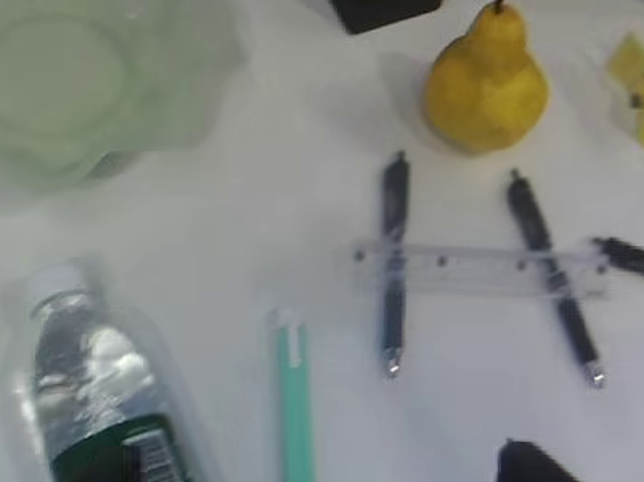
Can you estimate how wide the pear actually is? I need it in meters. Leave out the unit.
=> 0.073
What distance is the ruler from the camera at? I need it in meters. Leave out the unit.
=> 0.476
